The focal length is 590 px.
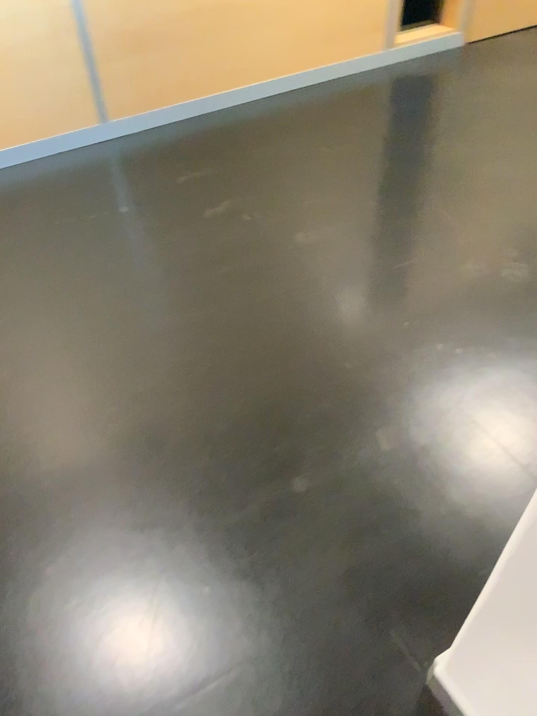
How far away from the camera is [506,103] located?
3002 mm

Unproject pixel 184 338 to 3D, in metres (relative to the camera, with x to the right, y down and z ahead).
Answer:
(-0.26, -0.04, 1.85)

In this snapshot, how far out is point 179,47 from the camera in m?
2.75

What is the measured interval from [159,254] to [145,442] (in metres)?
0.85

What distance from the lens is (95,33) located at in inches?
99.6

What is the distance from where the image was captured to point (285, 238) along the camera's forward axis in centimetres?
222

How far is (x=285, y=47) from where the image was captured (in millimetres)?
3045

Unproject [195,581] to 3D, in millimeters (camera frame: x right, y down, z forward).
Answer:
(-158, 510, 1308)

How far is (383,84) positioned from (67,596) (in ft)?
9.76

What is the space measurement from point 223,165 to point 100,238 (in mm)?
703

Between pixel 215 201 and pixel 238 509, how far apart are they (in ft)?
4.63

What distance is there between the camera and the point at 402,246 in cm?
216

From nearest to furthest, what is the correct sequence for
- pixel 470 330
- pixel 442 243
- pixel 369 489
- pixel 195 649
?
pixel 195 649 < pixel 369 489 < pixel 470 330 < pixel 442 243

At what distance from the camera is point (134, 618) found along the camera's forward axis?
126 cm

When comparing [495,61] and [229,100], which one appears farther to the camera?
[495,61]

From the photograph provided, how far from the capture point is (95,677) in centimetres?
118

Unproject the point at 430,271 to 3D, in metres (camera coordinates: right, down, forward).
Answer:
(0.57, -0.27, 2.06)

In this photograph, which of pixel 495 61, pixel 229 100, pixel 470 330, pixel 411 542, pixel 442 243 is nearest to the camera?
pixel 411 542

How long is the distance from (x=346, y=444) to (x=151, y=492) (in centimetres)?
51

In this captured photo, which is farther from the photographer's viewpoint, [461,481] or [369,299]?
[369,299]

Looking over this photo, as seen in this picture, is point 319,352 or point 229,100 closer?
point 319,352

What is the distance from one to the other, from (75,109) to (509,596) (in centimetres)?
262

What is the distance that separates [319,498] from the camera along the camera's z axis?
1.45m
